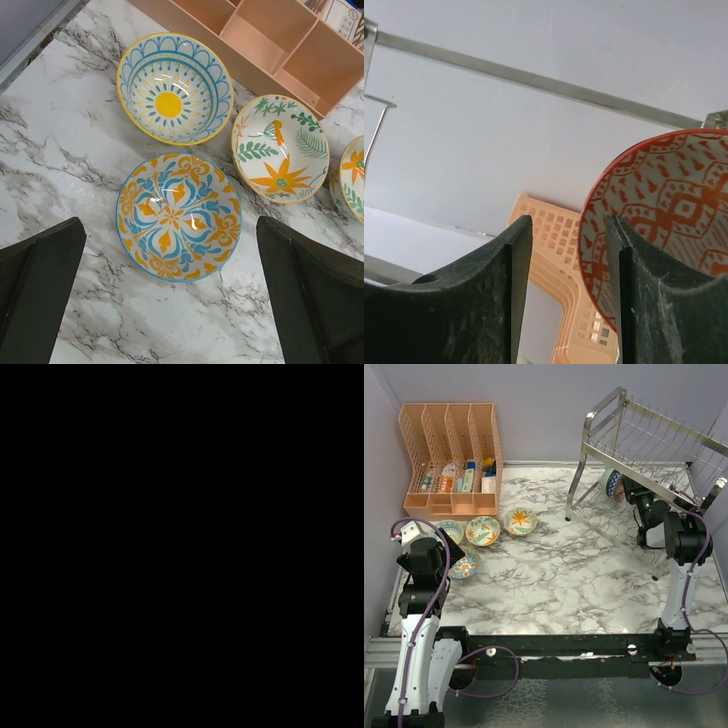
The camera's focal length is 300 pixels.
Q: Which direction, left or right, aligns the end effector with the red patterned bowl located at 703,219?
A: Right.
Q: what is distance of the red patterned bowl located at 703,219 to the camera
A: 15.8 centimeters.
